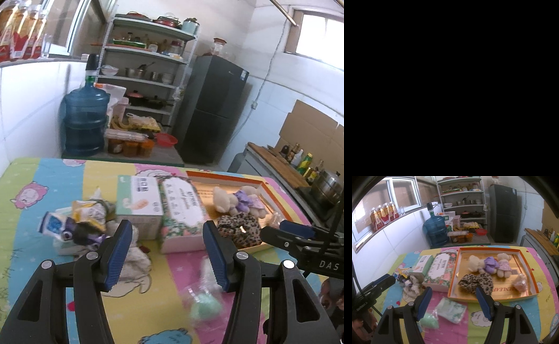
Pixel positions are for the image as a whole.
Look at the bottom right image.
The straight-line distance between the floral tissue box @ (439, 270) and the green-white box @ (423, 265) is 7 centimetres.
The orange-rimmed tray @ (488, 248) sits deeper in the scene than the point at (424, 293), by 23 centimetres.
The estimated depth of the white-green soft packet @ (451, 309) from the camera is 19 centimetres.
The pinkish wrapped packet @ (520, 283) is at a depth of 17 centimetres.
